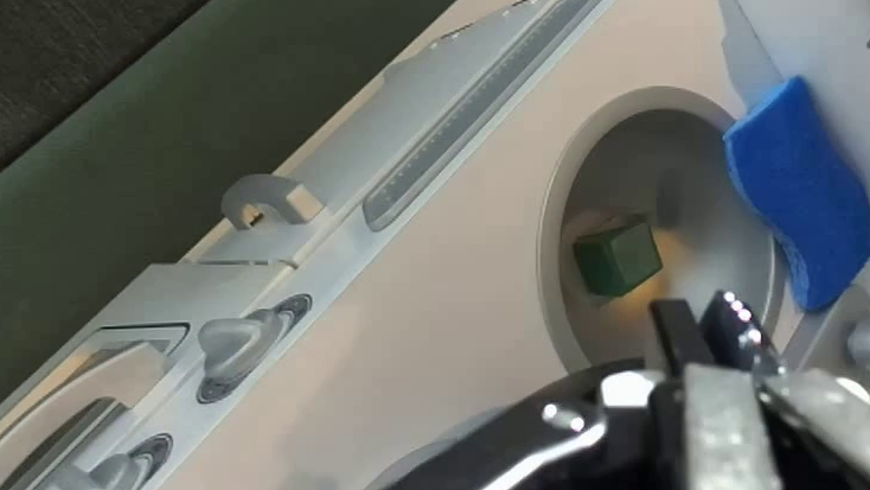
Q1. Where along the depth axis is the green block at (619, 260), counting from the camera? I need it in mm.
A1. 450

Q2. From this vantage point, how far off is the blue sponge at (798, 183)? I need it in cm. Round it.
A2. 44

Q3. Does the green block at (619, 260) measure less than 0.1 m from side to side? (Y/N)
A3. Y.

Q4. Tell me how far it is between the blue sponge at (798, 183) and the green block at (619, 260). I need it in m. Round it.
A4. 0.10

